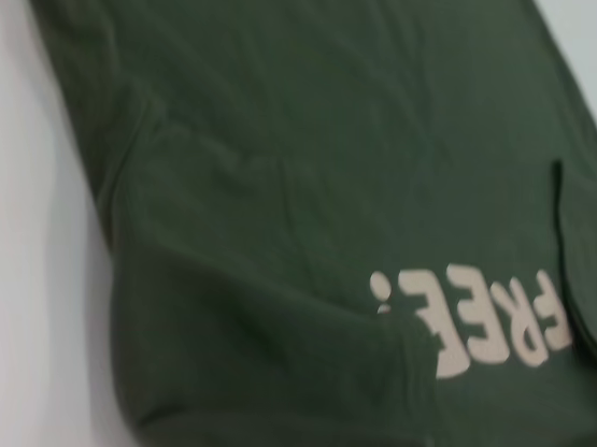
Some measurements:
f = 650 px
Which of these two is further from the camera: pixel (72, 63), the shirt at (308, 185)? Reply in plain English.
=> The shirt at (308, 185).
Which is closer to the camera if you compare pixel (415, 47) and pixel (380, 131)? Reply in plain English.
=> Should be pixel (380, 131).
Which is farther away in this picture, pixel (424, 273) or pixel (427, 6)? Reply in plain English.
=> Pixel (427, 6), by depth.
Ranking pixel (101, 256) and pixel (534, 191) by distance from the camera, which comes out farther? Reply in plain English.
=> Pixel (534, 191) is farther.
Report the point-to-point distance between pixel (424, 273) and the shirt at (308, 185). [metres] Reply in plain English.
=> That's roughly 0.081 meters.
